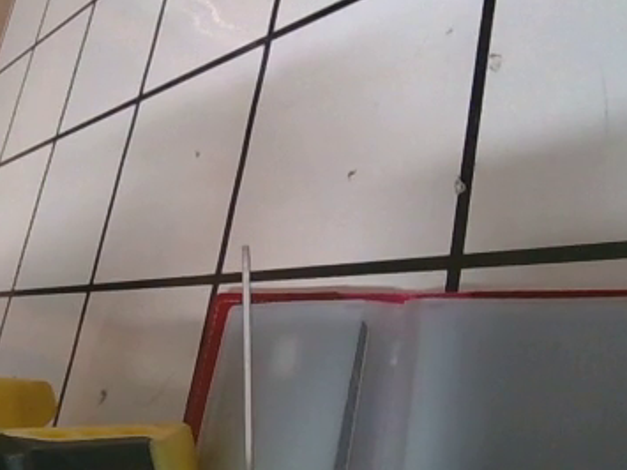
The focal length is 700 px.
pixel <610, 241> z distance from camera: 0.156 m
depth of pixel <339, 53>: 0.245 m
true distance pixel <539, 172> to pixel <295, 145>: 0.094 m
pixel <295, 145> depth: 0.245 m
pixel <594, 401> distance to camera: 0.141 m
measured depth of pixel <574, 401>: 0.144 m
